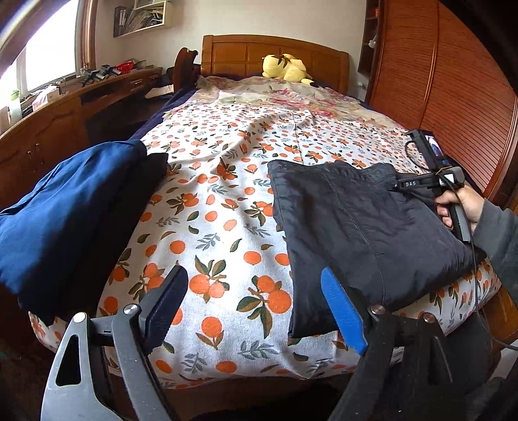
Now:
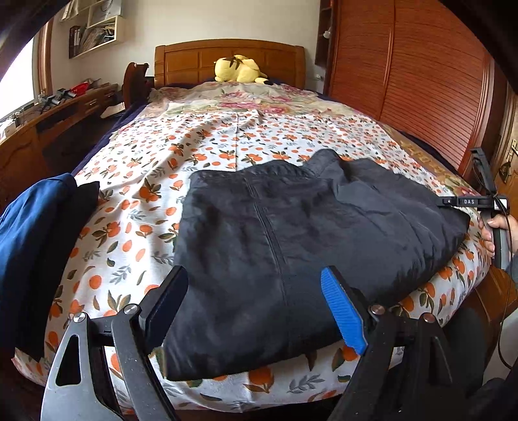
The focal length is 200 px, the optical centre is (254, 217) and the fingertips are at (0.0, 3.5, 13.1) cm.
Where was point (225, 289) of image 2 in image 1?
[336, 258]
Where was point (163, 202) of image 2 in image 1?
[240, 181]
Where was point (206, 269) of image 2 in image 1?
[318, 241]
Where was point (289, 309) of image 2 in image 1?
[383, 278]
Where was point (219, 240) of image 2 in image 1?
[320, 220]
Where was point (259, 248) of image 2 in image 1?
[351, 231]
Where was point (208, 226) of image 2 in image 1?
[306, 207]
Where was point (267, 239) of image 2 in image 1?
[355, 225]
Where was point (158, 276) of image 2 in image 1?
[255, 245]
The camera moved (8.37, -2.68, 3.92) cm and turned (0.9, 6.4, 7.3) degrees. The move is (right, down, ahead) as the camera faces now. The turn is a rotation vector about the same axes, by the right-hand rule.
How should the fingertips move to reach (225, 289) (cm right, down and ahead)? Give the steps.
Match in image 1: (336, 258)
Lens distortion: too large to triangulate
Depth: about 15.0 cm
Right of the camera: about -2.3 cm
Down from the camera: about 5.6 cm
Offset = (right, down, depth) - fingertips = (-2.3, 5.6, 15.0) - (0.0, 3.5, 13.1) = (-2.3, 2.1, 1.9) cm
Between the fingers? no
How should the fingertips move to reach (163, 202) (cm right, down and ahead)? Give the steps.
Match in image 1: (240, 181)
Lens distortion: too large to triangulate
Depth: about 32.0 cm
Right of the camera: about -15.7 cm
Down from the camera: about -2.7 cm
Offset = (right, down, depth) - fingertips = (-15.7, -2.7, 32.0) - (0.0, 3.5, 13.1) = (-15.7, -6.2, 18.9) cm
Between the fingers? no
